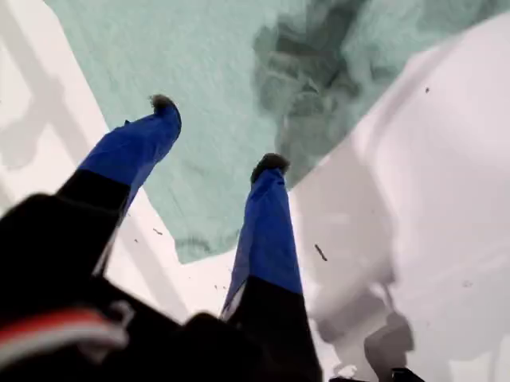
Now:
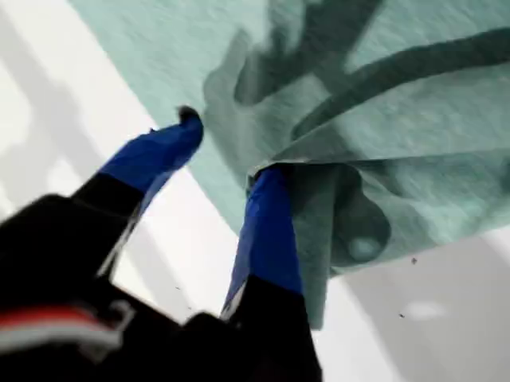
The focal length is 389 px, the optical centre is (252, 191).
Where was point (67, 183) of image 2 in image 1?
[39, 121]
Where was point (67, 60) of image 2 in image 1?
[48, 31]
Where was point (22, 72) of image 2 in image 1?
[14, 42]
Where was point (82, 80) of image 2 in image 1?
[58, 43]
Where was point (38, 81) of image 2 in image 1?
[25, 47]
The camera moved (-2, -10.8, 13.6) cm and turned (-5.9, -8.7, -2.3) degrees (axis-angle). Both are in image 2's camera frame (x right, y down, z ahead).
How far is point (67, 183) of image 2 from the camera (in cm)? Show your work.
In image 1: (39, 121)
Lens distortion: small
With the camera's turn undone = (39, 121) rotated by (5.9, 8.7, 2.3) degrees = (110, 78)
Disparity in y = 78 − 183 = -105 px
Pixels from centre = 78 − 191 = -113 px
Depth = (focal length × move down − pixels from centre × move ahead) ÷ disparity = (389 × (-10.8) − (-113) × 13.6) ÷ (-105) = (-4201.2 − (-1536.8)) ÷ (-105) = -2664.4 ÷ (-105) = 25.4 cm
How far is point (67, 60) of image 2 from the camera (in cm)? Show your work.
In image 1: (48, 31)
Lens distortion: small
With the camera's turn undone = (48, 31) rotated by (5.9, 8.7, 2.3) degrees = (118, -13)
Disparity in y = -13 − 60 = -73 px
Pixels from centre = -13 − 191 = -204 px
Depth = (focal length × move down − pixels from centre × move ahead) ÷ disparity = (389 × (-10.8) − (-204) × 13.6) ÷ (-73) = (-4201.2 − (-2774.4)) ÷ (-73) = -1426.8 ÷ (-73) = 19.5 cm
